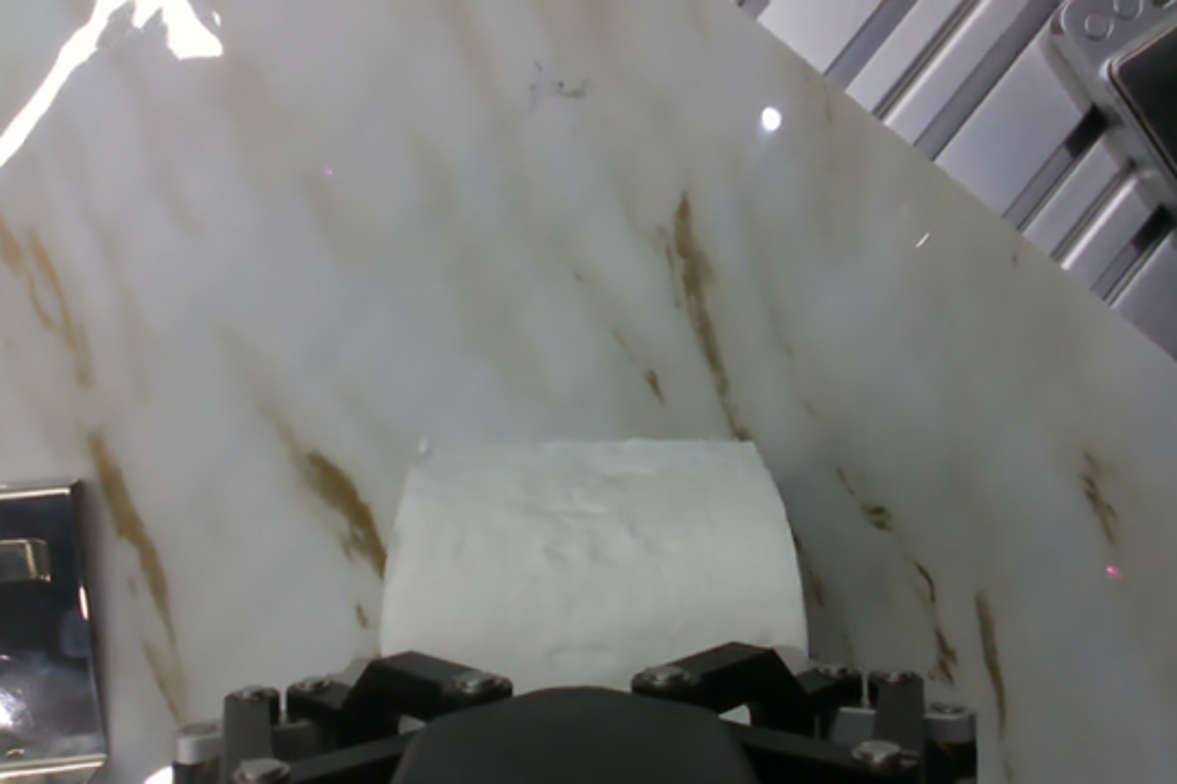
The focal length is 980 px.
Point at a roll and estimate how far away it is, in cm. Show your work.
Position in the image: (593, 543)
Opposite edges: (387, 569), (796, 560)
Size in the image = sqrt((796 - 387)^2 + (569 - 560)^2) = 409 px
True size ≈ 10.4 cm
Distance = focal length * true size / size in the image = 980 * 10.4 / 409 = 24.9 cm
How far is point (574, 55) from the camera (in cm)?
34.1
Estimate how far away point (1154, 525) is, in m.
0.341
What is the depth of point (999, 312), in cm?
34.2
